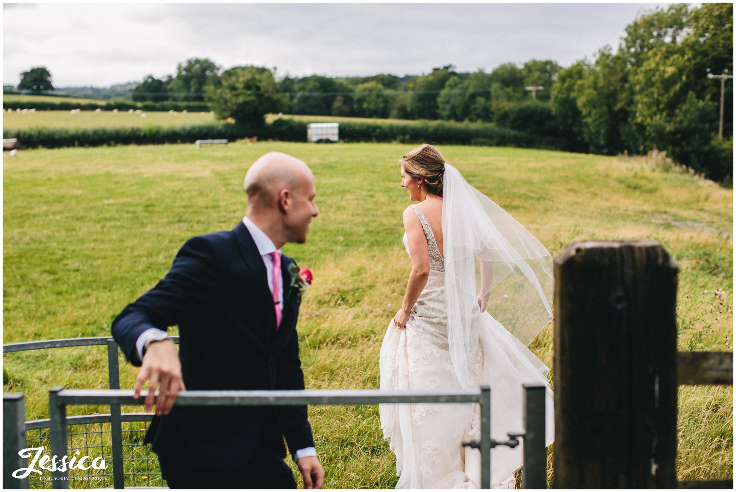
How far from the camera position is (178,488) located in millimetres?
2145

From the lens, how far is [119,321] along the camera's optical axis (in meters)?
1.80

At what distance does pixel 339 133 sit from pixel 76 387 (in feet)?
174

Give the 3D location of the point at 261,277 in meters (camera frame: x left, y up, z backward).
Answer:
(0.43, -0.13, -2.07)

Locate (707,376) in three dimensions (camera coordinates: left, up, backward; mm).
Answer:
(-1179, -452, -1795)

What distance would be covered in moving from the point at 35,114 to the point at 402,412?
65918 millimetres

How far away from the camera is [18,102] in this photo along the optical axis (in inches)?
2625

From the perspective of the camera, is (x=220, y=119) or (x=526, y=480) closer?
(x=526, y=480)

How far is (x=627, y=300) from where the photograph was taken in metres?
1.60

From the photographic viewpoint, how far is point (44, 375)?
621cm

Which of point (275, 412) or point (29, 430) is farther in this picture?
point (29, 430)

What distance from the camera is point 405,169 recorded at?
4.25 meters

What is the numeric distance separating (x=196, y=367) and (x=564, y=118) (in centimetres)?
7747

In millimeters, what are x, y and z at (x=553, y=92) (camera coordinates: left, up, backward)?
(-26754, 22218, -74562)

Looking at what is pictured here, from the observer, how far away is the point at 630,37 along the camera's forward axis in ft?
193

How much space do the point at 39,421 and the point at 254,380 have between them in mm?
2224

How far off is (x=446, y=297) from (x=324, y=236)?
1090 centimetres

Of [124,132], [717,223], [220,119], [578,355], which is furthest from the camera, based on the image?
[220,119]

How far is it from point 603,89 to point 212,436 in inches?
2784

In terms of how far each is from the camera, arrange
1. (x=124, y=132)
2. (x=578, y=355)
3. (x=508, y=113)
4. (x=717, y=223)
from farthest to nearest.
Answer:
(x=508, y=113), (x=124, y=132), (x=717, y=223), (x=578, y=355)

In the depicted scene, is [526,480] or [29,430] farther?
[29,430]

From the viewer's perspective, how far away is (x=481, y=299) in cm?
436

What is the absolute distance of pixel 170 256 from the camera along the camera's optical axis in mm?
13367
